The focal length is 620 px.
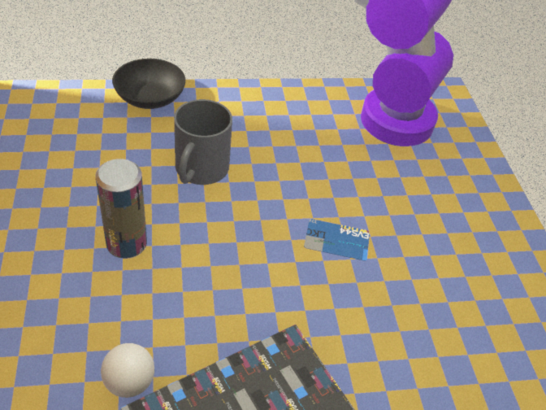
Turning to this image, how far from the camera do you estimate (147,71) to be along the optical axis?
3.404ft

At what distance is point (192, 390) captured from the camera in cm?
65.0

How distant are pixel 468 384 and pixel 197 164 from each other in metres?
0.45

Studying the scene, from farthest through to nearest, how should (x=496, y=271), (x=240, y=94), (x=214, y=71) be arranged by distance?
(x=214, y=71) → (x=240, y=94) → (x=496, y=271)

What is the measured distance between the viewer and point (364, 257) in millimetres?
837

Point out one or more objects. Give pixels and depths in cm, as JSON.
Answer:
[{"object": "card", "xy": [337, 239], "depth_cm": 85.3}, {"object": "bowl", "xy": [149, 83], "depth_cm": 103.7}, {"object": "ball", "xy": [127, 370], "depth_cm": 63.7}, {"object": "mug", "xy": [202, 149], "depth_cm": 84.6}]

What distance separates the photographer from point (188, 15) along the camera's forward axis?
2710mm

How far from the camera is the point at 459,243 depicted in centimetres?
87.2

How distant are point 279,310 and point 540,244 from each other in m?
0.40

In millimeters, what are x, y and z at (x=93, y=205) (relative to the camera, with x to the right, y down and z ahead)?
(-248, 1, 851)

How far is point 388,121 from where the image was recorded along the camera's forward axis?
0.98 meters

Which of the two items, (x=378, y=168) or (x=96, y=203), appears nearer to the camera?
(x=96, y=203)

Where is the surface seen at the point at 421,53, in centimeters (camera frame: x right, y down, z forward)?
(21.5, -22.0, 90.6)

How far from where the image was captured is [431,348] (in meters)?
0.75

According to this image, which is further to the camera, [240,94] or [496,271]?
[240,94]

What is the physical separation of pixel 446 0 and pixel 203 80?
414mm

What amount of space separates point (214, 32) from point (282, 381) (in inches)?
86.37

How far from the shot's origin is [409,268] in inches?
32.83
